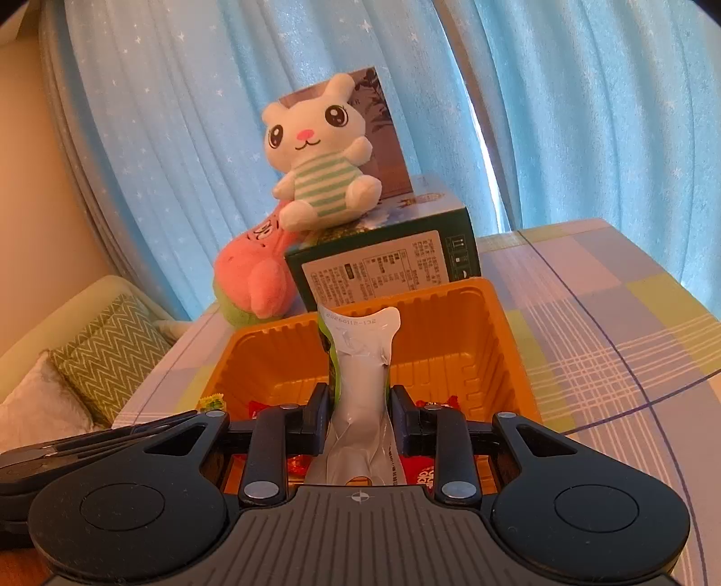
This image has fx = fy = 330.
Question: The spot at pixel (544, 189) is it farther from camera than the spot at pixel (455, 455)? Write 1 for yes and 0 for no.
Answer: 1

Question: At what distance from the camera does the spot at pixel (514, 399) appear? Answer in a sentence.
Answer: From the lens, the spot at pixel (514, 399) is about 18.9 centimetres away.

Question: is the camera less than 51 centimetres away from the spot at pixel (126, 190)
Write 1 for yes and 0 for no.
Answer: 0

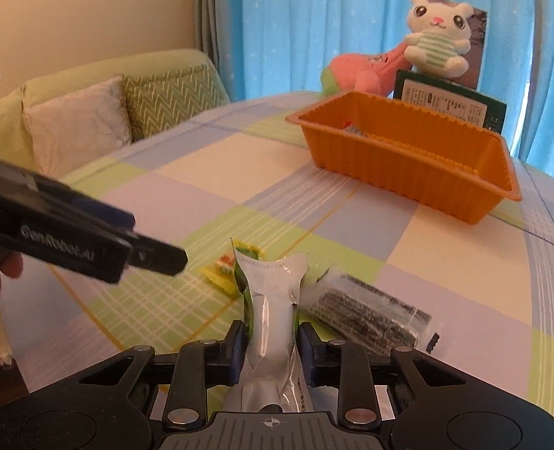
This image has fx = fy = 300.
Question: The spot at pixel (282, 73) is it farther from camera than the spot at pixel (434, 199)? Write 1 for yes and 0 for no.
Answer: 1

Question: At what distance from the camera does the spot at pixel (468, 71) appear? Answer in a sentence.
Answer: From the lens, the spot at pixel (468, 71) is about 45.7 centimetres away.

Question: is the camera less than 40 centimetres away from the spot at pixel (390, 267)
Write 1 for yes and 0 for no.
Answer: 1

